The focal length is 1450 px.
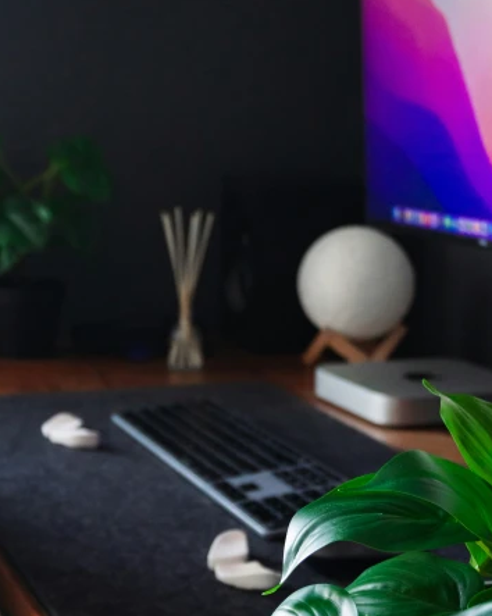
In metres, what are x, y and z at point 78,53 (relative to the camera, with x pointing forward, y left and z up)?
(2.22, 0.25, 0.39)

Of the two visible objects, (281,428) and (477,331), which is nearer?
(281,428)

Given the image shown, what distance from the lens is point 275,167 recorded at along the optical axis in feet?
7.62

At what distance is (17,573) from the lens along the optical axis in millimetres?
1108

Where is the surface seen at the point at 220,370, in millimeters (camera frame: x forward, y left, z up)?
(1994, 35, -86)

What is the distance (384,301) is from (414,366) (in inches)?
5.7

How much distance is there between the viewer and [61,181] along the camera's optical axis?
2.22 meters

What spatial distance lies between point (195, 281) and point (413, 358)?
380mm

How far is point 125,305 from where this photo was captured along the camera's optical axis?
7.45 feet

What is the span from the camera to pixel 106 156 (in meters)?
2.25

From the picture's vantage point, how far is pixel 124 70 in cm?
224

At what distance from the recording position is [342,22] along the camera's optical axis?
2.33 m

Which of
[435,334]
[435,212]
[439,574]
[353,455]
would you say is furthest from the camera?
[435,334]

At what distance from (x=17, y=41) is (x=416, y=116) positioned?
687mm

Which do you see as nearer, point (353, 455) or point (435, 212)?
point (353, 455)

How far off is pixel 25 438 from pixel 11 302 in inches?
20.3

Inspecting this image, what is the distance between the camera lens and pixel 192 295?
7.09 feet

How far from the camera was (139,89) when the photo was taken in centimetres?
225

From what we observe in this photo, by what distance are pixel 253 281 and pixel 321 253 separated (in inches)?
7.2

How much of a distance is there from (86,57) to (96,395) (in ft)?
2.23

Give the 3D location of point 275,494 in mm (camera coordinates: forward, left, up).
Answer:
(1273, -26, -163)

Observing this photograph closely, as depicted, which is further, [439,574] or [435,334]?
[435,334]

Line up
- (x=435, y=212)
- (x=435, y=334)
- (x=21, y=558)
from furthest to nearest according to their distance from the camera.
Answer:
(x=435, y=334) > (x=435, y=212) > (x=21, y=558)
